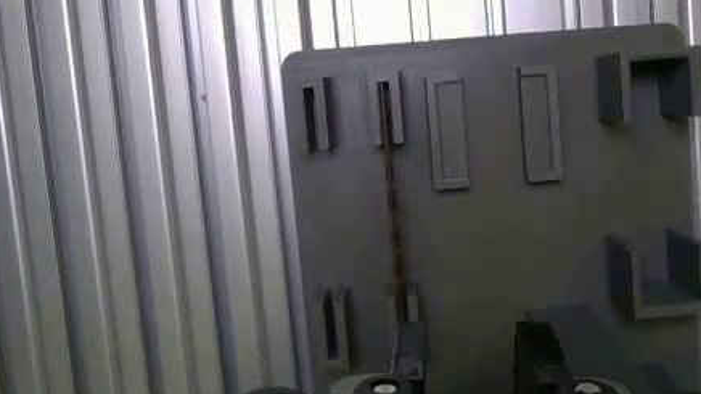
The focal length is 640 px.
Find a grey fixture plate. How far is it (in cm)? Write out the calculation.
Pixel: (544, 172)
Endpoints: (302, 251), (692, 226)
Size in pixels = √((692 − 302)² + (251 − 226)²) = 391 px
True size ≈ 20.4 cm
Depth = focal length × true size ÷ size in pixels = 640 × 20.4 ÷ 391 = 33.4 cm
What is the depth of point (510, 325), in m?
0.334
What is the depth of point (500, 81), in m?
0.323
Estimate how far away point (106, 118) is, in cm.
32.8
